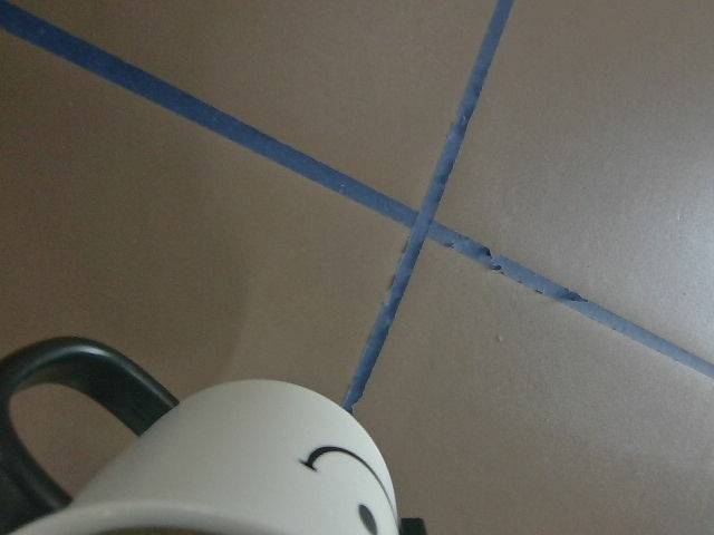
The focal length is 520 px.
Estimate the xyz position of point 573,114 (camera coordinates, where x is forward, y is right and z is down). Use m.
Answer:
(0.299, 0.125, -0.090)

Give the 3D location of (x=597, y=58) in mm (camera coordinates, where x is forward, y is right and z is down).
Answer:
(302, 140, -124)

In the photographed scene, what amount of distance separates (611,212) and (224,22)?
24.2 centimetres

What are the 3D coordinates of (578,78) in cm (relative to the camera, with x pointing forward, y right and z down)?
(29.8, 12.8, -11.0)

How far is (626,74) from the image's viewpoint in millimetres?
311

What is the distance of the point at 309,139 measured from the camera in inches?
9.70

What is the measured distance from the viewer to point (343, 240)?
25.7cm

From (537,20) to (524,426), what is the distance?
0.231 meters

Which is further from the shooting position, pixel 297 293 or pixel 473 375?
pixel 473 375

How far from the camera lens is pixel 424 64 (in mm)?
264

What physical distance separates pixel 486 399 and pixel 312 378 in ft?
0.343

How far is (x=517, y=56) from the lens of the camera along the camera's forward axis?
0.283 m

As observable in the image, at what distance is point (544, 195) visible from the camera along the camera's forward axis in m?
0.296

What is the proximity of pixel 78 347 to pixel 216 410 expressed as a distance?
0.068 meters

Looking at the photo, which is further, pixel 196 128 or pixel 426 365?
pixel 426 365

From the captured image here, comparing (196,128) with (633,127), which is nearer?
(196,128)

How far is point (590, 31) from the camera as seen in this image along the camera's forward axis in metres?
0.299

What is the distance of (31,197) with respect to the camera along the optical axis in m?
0.209

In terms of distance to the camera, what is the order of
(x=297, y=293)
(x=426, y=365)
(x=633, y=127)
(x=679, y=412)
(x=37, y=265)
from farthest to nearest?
(x=679, y=412) → (x=633, y=127) → (x=426, y=365) → (x=297, y=293) → (x=37, y=265)

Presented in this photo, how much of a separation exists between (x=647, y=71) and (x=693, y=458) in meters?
0.263

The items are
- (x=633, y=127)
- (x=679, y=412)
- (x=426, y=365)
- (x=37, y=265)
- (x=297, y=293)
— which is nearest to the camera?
(x=37, y=265)

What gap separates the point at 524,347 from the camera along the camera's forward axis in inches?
11.84

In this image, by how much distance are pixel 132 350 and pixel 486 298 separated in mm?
183
